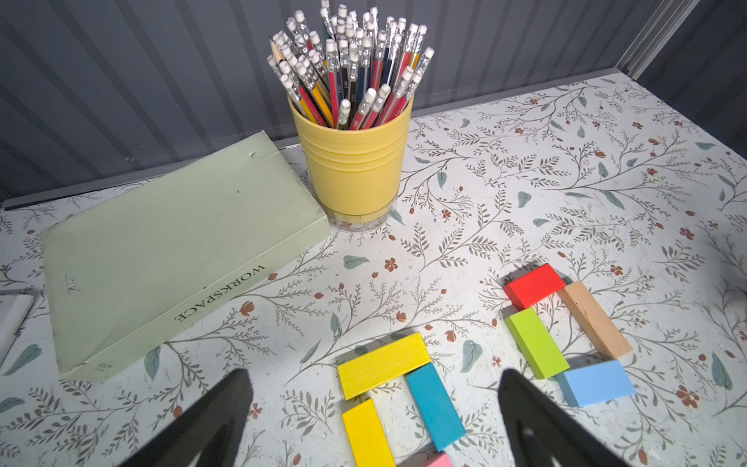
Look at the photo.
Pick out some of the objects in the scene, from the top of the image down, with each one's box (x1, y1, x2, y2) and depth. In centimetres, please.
1. pencil: [371, 31, 386, 91]; 22.3 cm
2. pencil: [338, 38, 350, 97]; 20.5 cm
3. pencil: [347, 42, 359, 108]; 21.8 cm
4. pencil: [374, 67, 414, 126]; 19.4 cm
5. pencil: [361, 84, 391, 129]; 18.2 cm
6. pencil: [349, 88, 377, 130]; 17.9 cm
7. pencil: [336, 99, 351, 130]; 19.1 cm
8. yellow bucket: [289, 100, 412, 230]; 25.2 cm
9. light green box: [41, 132, 330, 381]; 27.2 cm
10. red wooden block: [504, 264, 566, 311]; 29.3 cm
11. natural wood block: [558, 282, 633, 360]; 26.9 cm
12. green wooden block: [505, 307, 570, 379]; 25.9 cm
13. yellow wooden block: [338, 333, 431, 400]; 25.5 cm
14. blue wooden block: [555, 360, 636, 407]; 24.9 cm
15. blue wooden block: [406, 363, 466, 451]; 23.2 cm
16. yellow wooden block: [342, 399, 396, 467]; 22.8 cm

